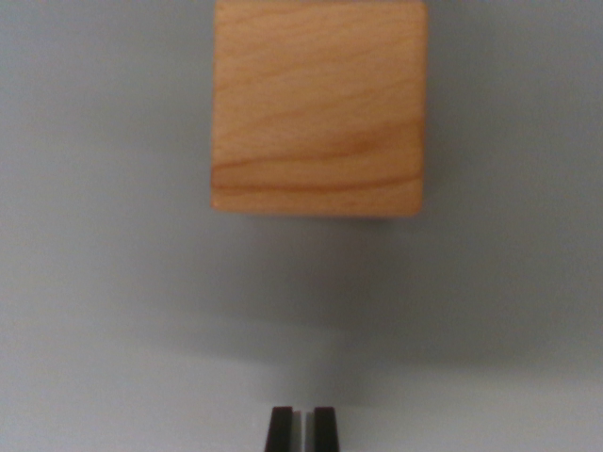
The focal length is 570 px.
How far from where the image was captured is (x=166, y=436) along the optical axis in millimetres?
163

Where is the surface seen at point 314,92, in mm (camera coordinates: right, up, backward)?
(2, 29, -118)

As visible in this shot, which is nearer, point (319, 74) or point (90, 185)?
point (319, 74)

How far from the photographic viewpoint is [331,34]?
0.118 m

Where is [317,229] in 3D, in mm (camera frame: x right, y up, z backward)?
(3, 1, -161)

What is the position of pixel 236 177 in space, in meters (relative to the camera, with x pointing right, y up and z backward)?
(-0.014, 0.011, -0.119)

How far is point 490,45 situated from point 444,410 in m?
0.101

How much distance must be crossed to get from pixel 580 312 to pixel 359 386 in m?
0.064

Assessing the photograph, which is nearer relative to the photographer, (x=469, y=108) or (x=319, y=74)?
(x=319, y=74)

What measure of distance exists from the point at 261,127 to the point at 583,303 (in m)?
0.102

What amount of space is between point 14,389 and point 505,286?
14.1cm

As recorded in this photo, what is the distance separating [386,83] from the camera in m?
0.117

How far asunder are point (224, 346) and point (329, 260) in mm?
38

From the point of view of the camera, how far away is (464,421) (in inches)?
6.28

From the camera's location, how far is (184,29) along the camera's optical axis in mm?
162

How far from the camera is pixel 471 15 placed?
0.159m

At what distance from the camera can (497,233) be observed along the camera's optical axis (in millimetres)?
159

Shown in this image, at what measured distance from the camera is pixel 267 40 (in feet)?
0.389

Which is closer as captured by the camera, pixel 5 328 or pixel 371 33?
pixel 371 33

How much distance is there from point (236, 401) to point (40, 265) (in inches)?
2.67

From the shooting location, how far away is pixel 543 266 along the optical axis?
6.23 inches
